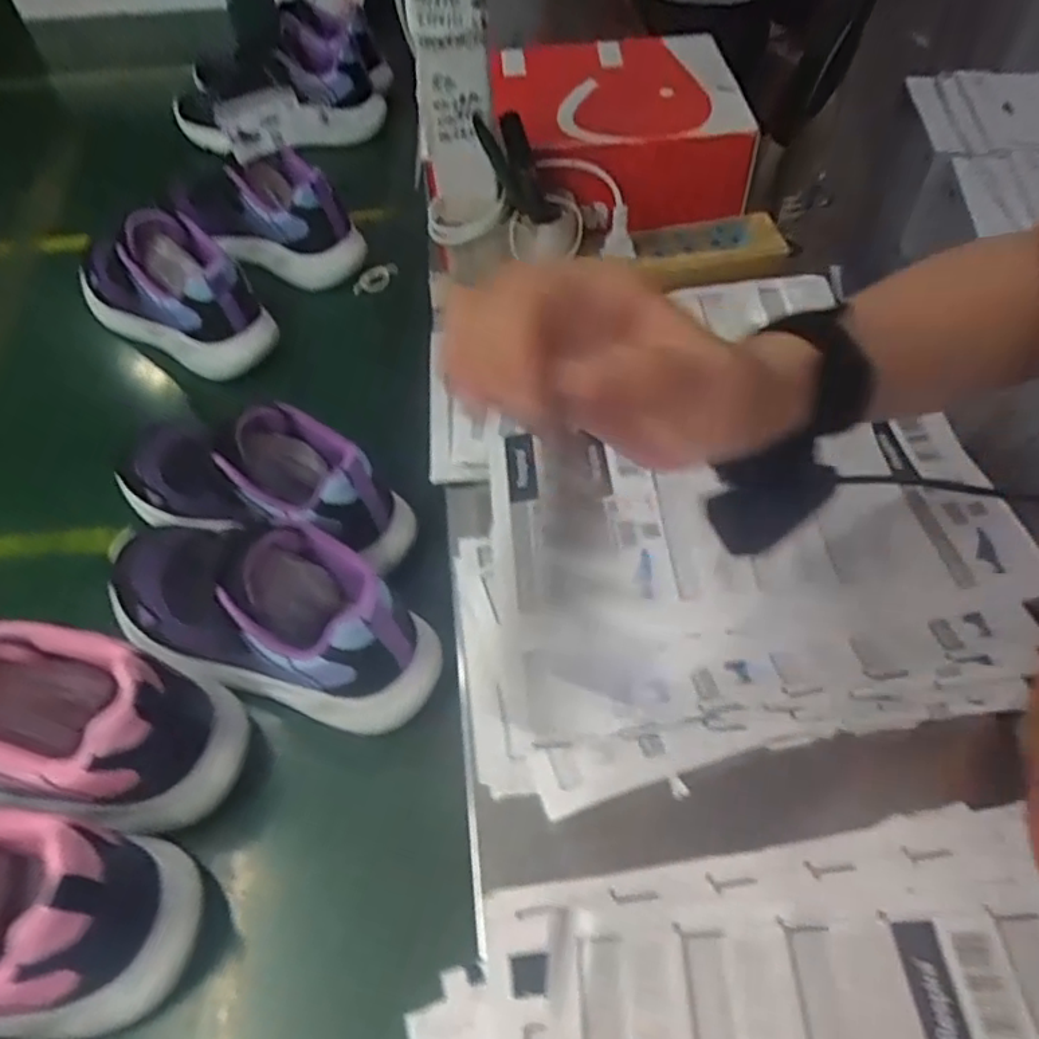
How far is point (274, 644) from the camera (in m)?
0.377
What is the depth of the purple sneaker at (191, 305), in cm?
59.6
